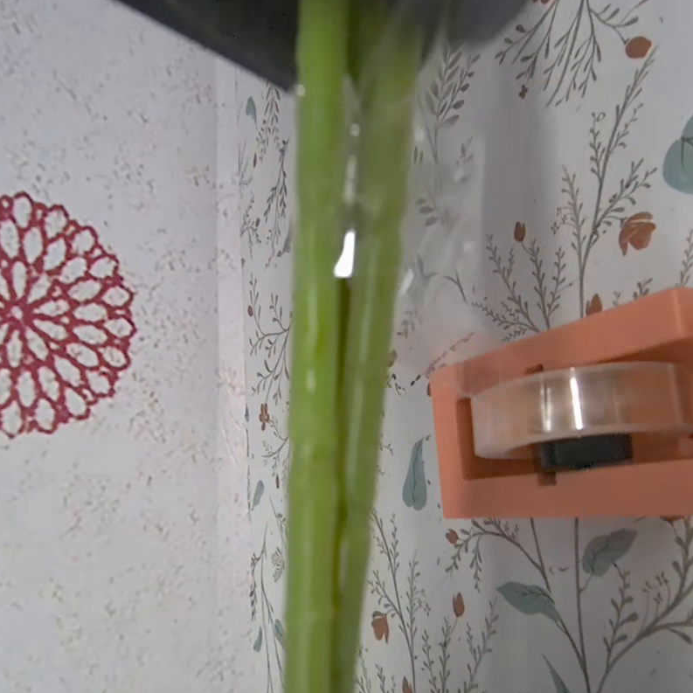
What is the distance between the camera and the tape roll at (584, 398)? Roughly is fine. 5 inches
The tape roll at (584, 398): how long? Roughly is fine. 2 inches
